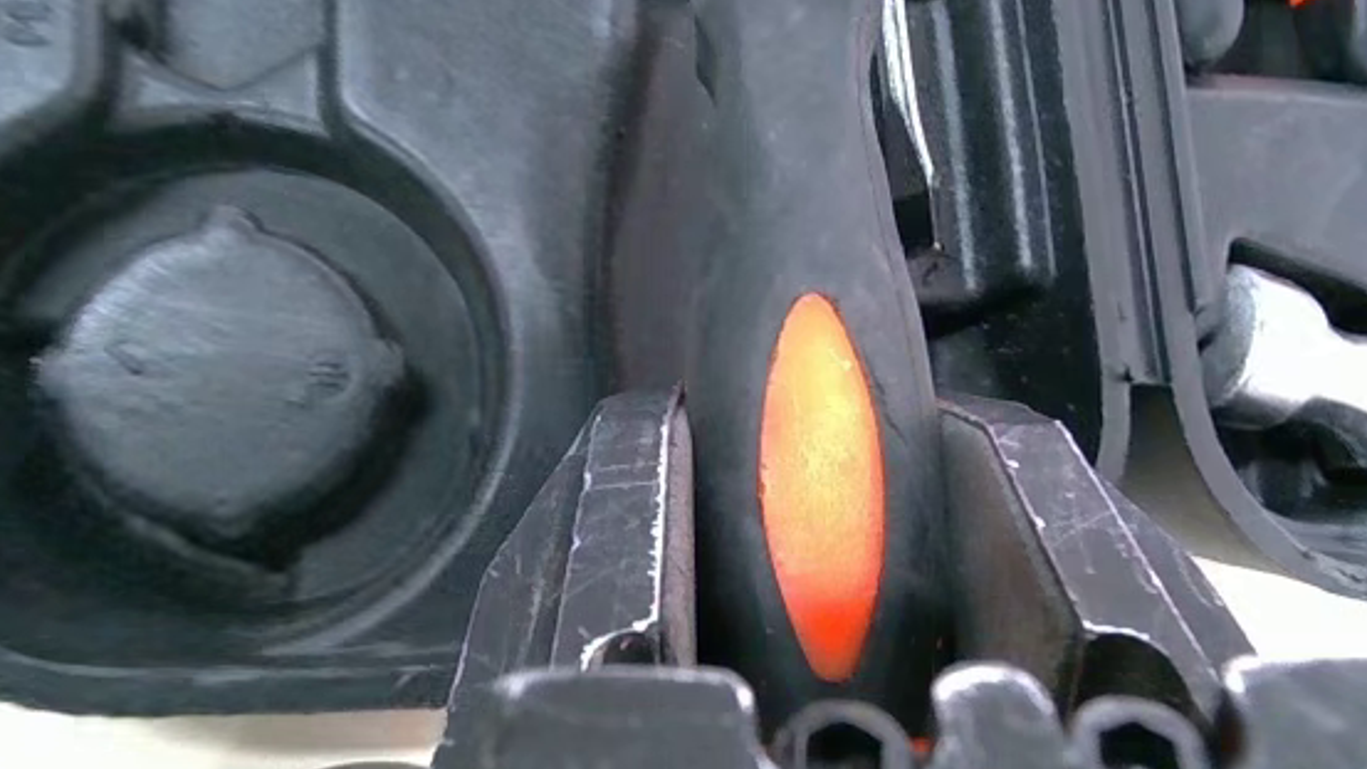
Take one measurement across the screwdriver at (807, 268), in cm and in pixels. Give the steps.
Real size ≈ 1.8 cm
Edge pixels: (702, 275), (902, 262)
Apparent size = √((902 - 702)² + (275 - 262)²) = 200 px
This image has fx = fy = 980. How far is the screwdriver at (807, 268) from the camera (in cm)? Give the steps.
Distance from the camera = focal length · real size / apparent size = 980 · 1.8 / 200 = 8.8 cm
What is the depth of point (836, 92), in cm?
9.0
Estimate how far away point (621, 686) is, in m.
0.05
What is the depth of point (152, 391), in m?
0.09
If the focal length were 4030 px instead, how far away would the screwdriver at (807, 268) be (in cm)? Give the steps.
Distance from the camera = focal length · real size / apparent size = 4030 · 1.8 / 200 = 36.3 cm
